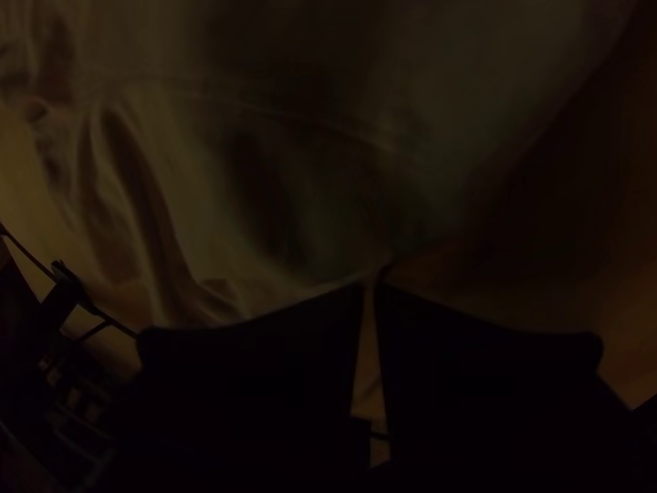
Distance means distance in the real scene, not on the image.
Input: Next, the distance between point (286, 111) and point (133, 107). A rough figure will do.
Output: 62 mm.
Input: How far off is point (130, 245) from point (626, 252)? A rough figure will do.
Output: 220 mm.
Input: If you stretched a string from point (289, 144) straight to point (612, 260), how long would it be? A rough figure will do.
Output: 124 mm.
